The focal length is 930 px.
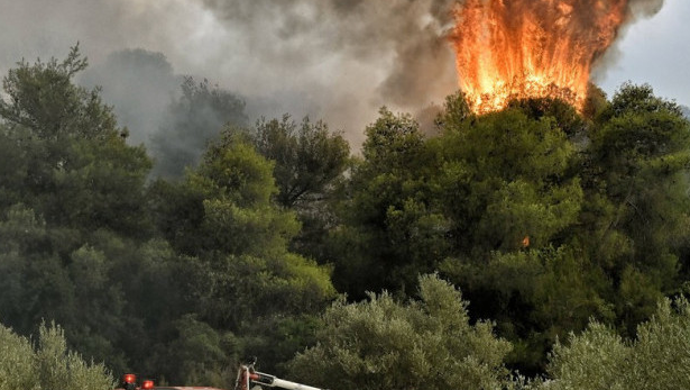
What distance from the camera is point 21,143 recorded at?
67.3m

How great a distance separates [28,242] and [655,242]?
41844 mm

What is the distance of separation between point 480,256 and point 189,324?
18.5 meters

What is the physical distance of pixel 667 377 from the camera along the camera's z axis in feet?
49.7

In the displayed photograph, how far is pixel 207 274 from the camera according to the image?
58828 millimetres

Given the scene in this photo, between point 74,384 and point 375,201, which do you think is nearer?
point 74,384

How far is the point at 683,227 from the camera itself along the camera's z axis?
63.6 metres

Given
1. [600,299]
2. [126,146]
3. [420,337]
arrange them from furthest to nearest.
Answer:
[126,146], [600,299], [420,337]

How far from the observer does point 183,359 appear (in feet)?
187

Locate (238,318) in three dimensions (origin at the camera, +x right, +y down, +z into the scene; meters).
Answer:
(-6.67, 7.75, 58.55)

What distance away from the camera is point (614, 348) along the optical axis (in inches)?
815

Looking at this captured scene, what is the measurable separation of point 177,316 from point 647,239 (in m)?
32.0

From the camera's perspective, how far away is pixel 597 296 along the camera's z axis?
180 feet

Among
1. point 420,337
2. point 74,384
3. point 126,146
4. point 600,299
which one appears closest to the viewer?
point 74,384

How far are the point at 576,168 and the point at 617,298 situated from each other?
50.0 feet

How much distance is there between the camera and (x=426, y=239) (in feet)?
192

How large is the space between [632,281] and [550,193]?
9.50m

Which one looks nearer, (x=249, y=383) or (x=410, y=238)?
(x=249, y=383)

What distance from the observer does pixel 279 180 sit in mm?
75095

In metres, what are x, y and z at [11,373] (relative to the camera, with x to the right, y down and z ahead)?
(-7.91, 4.25, 22.40)

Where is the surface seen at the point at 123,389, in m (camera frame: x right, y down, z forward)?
(-6.09, 5.36, 25.85)

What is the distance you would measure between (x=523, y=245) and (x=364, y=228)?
11.0 metres

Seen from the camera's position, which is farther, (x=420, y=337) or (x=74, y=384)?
(x=420, y=337)
